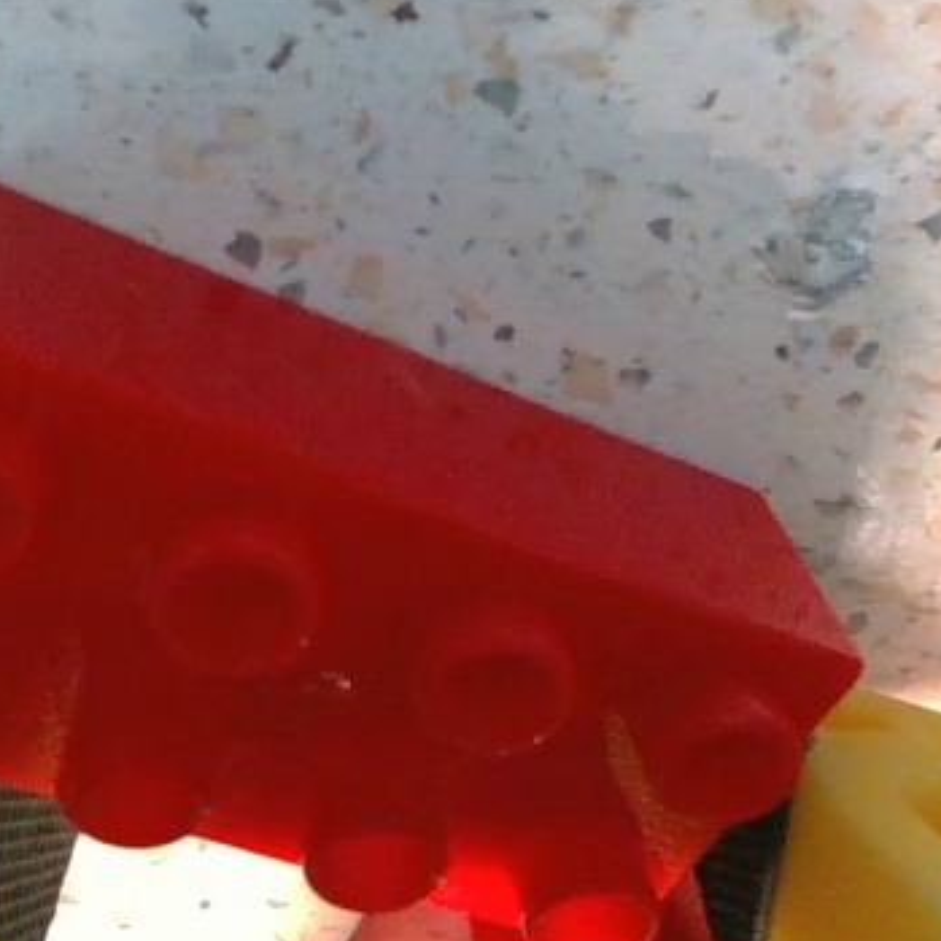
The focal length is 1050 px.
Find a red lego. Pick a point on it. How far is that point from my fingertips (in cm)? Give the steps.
Where the fingertips would meet: at (375, 710), depth: about 9.3 cm
Red lego: at (165, 554), depth: about 5.7 cm
Forward = object depth - fingertip depth = 5.7 - 9.3 = -3.6 cm
Right of the fingertips: about -1.2 cm
Down from the fingertips: about -2.2 cm
Distance = sqrt(forward^2 + right^2 + down^2) = sqrt((-3.6)^2 + (-1.2)^2 + (-2.2)^2) = 4.4 cm
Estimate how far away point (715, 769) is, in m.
0.066
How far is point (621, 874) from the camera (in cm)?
7.1
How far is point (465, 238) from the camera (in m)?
0.072
